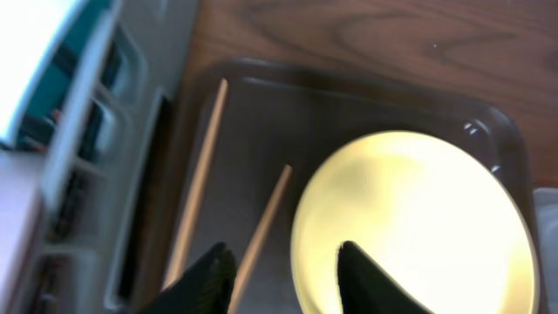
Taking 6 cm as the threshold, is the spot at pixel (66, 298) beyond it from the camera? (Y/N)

Y

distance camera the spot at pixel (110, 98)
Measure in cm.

15.8 cm

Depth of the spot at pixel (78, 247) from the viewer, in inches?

5.8 in

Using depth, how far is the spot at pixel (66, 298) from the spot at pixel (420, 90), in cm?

30.3 cm

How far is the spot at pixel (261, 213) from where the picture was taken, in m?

0.221 m

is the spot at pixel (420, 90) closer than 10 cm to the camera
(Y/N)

N

